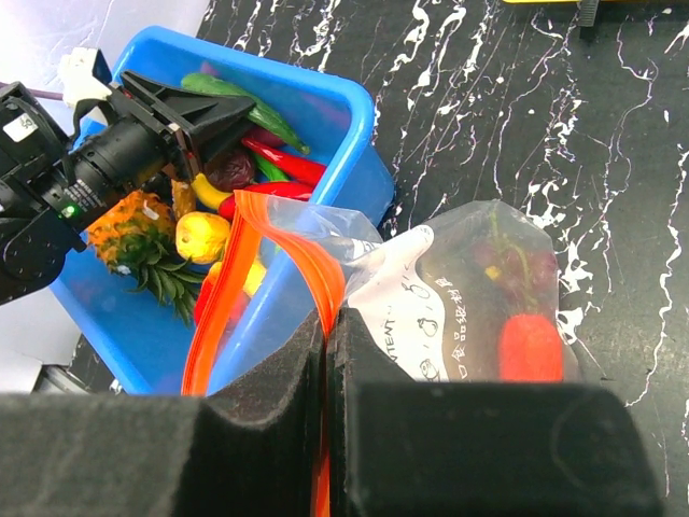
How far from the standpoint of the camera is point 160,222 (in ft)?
1.801

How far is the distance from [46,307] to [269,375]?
2.312 feet

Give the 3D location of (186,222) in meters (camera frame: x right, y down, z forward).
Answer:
(-0.170, -0.039, 0.506)

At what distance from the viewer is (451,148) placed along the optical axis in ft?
1.437

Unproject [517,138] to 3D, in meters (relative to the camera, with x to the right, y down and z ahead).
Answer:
(0.152, -0.106, 0.407)

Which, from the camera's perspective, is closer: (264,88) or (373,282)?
(373,282)

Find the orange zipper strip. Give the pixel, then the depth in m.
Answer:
(221,291), 0.209 m

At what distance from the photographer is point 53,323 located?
2.218ft

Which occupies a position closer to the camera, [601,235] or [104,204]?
[601,235]

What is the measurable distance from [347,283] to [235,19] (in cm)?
66.5

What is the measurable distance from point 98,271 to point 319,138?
30.4 centimetres

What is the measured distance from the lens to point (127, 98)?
1.389 ft

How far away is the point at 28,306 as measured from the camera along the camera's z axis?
2.124 ft

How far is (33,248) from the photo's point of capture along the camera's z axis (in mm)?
357

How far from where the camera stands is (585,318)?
340 mm

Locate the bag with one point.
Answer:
(416,303)

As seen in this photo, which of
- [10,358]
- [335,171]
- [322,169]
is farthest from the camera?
[10,358]

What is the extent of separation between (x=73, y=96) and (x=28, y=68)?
224 mm

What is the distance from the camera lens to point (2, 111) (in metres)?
0.348
